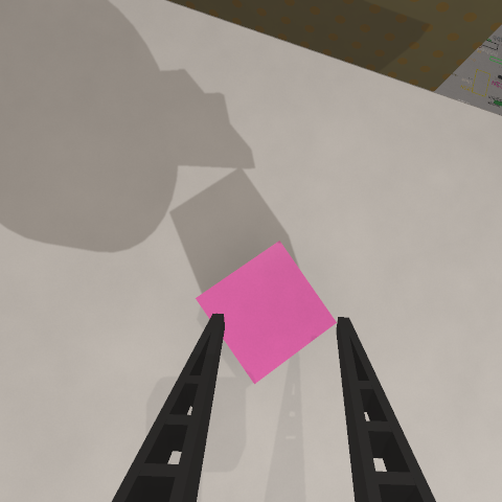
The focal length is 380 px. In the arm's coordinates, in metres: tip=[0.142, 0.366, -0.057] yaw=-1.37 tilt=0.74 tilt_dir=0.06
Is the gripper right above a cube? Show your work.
Cube: pixel (267, 311)
Where the gripper would land if it went straight down: (271, 316)
Error right in the image ≈ -0.003 m
Error up in the image ≈ 0.003 m
Image right, in the arm's axes = (cos(yaw), sin(yaw)) = (cos(-1.37), sin(-1.37)) = (0.199, -0.980)
Image up, in the arm's axes = (-sin(yaw), cos(yaw)) = (0.980, 0.199)
Move = error right × image right + error up × image up = -0.003 × (0.199, -0.980) + 0.003 × (0.980, 0.199) = (0.002, 0.004) m
Target = tip + move = (0.142, 0.366) + (0.002, 0.004) = (0.144, 0.370) m
Length of the move = √(0.002² + 0.004²) = 0.004 m
Lined up (within 0.02 m)? 0.004 < 0.02, so yes
